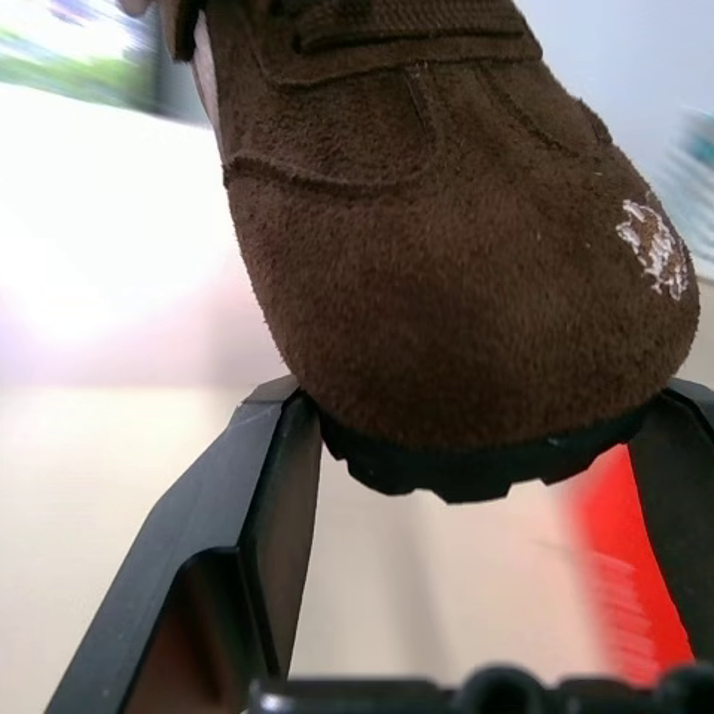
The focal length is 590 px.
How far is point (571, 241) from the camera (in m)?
0.076
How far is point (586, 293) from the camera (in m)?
0.074
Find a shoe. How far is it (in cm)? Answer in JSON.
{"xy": [472, 275], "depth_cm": 7.3}
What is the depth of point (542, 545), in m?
0.267
